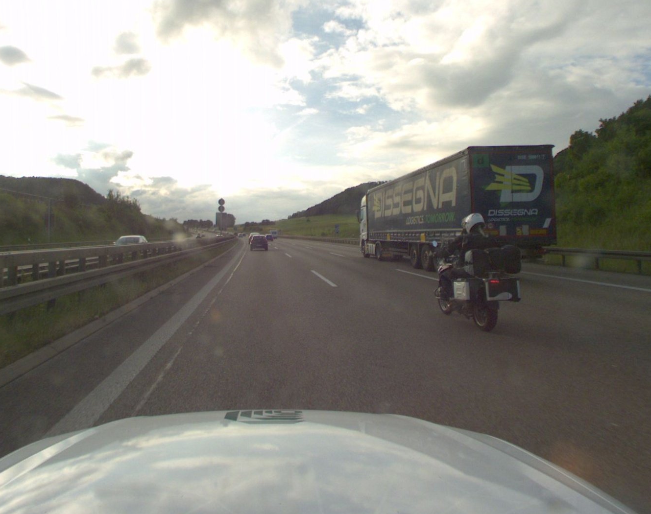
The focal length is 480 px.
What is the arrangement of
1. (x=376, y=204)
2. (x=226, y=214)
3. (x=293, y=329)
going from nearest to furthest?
(x=293, y=329) < (x=376, y=204) < (x=226, y=214)

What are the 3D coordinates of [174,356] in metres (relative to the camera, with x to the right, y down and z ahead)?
(-1.95, 1.24, 5.88)

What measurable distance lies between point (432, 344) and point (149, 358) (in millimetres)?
3749

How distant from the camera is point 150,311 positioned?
930 cm

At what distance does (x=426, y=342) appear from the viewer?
273 inches

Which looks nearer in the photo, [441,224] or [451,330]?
[451,330]

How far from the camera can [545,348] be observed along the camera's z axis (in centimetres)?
654

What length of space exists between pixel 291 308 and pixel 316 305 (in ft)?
2.18

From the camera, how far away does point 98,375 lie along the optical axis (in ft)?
16.4

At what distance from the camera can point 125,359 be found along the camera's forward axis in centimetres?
568

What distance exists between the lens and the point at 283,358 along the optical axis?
591 centimetres

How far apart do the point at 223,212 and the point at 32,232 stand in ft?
76.0

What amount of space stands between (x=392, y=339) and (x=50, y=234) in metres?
61.9

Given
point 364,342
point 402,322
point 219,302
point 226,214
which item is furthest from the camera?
point 226,214

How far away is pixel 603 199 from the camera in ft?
100

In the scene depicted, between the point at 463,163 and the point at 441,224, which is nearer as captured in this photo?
the point at 463,163

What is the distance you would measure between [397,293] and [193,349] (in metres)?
7.01

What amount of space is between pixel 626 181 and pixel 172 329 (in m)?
35.3

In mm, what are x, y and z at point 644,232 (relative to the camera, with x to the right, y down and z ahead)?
(14996, -1229, 25314)

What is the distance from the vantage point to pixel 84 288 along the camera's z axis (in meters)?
8.04

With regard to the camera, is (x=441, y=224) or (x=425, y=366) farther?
(x=441, y=224)

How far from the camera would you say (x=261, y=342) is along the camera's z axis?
6719 mm

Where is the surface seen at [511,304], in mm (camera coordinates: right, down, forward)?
(2190, 552, 6224)
